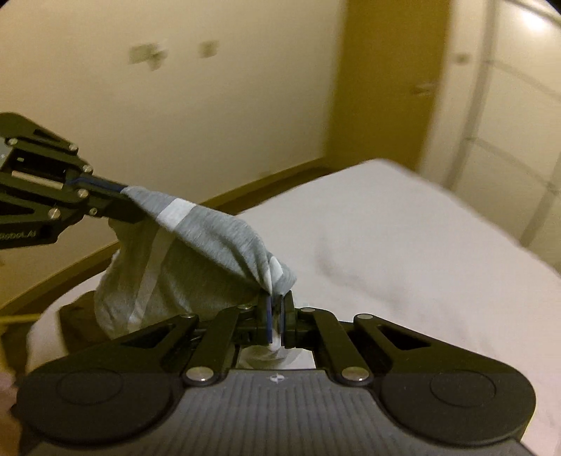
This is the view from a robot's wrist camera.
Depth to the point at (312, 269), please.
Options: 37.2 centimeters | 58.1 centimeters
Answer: 58.1 centimeters
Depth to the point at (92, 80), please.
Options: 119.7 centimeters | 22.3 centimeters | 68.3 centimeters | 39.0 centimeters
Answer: 68.3 centimeters
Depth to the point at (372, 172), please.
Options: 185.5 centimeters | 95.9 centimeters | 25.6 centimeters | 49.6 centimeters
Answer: 95.9 centimeters
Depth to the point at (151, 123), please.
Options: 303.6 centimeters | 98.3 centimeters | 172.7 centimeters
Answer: 98.3 centimeters
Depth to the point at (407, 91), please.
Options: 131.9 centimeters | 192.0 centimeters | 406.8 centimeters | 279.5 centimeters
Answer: 131.9 centimeters
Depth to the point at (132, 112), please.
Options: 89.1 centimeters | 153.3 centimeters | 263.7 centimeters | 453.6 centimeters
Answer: 89.1 centimeters
